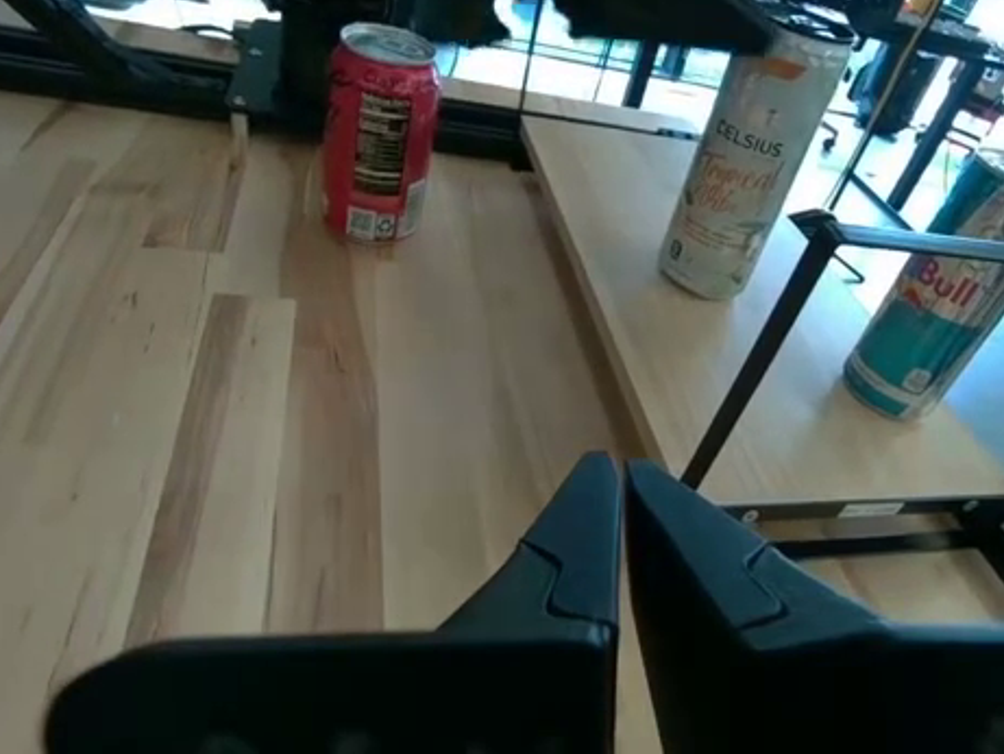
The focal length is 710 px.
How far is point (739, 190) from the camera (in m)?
0.38
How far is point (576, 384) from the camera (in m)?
0.41
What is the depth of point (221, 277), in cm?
40.2
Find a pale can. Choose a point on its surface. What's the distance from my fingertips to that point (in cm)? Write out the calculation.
Where the fingertips would meet: at (637, 484), depth: about 10.9 cm
Pale can: at (780, 86), depth: about 33.9 cm
Ahead = object depth - fingertip depth = 33.9 - 10.9 = 23.0 cm
Right of the fingertips: about 9.2 cm
Down from the fingertips: about -15.2 cm
Straight-line distance = sqrt(ahead^2 + right^2 + down^2) = sqrt(23.0^2 + 9.2^2 + (-15.2)^2) = 29.1 cm
